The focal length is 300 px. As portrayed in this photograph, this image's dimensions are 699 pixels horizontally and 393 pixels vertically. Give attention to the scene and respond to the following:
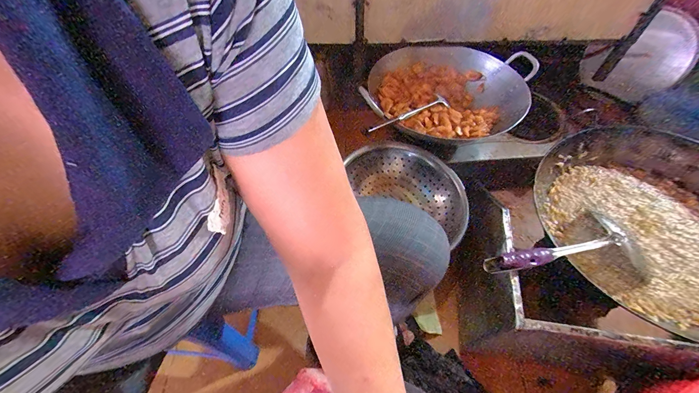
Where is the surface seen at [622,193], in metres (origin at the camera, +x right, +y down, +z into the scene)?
(0.660, -0.006, 0.719)

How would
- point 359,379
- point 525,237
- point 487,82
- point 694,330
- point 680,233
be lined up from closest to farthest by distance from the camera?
point 359,379
point 694,330
point 680,233
point 525,237
point 487,82

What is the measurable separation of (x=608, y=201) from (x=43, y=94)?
929 millimetres

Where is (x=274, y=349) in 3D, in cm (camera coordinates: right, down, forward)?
(-18.0, 36.7, 71.1)

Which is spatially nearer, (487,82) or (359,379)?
(359,379)

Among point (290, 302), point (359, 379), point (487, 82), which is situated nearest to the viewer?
point (359, 379)

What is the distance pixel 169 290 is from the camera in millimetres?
204

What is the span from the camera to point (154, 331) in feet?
1.070

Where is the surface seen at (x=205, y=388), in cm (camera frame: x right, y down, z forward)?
(-32.4, 43.0, 66.7)

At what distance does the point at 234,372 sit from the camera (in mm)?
689

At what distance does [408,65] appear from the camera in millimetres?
973

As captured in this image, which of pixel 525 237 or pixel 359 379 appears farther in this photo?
pixel 525 237

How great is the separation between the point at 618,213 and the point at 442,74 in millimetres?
622

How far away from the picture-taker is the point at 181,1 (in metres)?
0.133

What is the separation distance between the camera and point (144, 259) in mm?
178

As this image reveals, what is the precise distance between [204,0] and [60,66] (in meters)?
0.065

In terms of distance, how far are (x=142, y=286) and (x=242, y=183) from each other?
0.089 meters

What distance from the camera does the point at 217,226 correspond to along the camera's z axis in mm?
203

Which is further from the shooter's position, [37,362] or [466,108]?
[466,108]

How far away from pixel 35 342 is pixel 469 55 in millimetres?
1149

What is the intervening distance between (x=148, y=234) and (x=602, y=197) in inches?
35.02

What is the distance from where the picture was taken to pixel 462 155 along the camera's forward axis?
97.9 cm

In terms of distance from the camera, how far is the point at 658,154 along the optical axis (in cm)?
73.2
